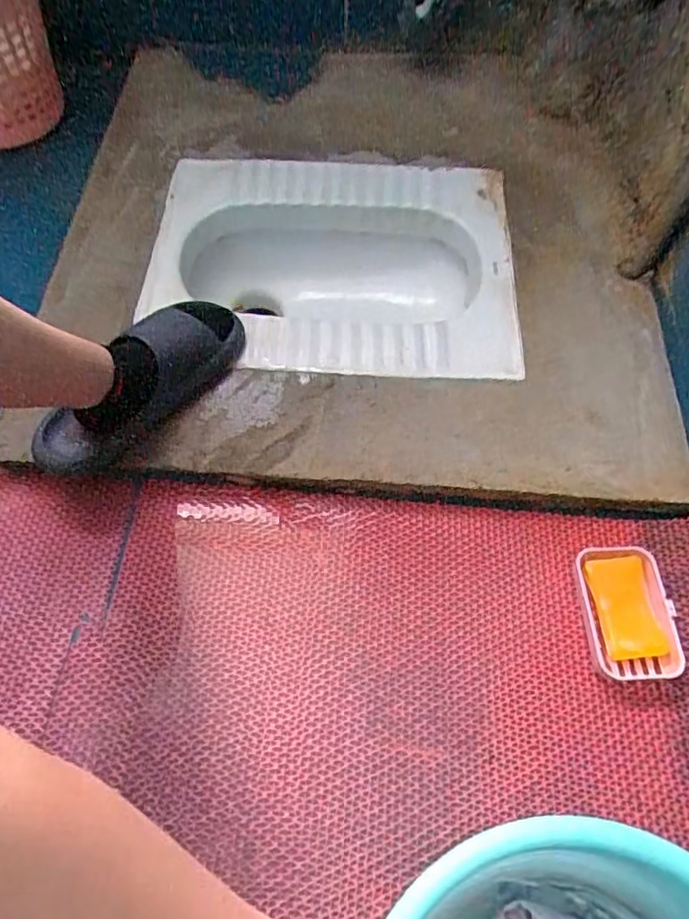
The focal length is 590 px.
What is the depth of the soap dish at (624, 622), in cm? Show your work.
Opposite edges: (616, 548), (643, 681)
Physical span ≈ 14.2 cm
Apparent span = √((643 − 616)² + (681 − 548)²) = 136 px
Depth = focal length × physical span ÷ apparent span = 590 × 14.2 ÷ 136 = 61.6 cm
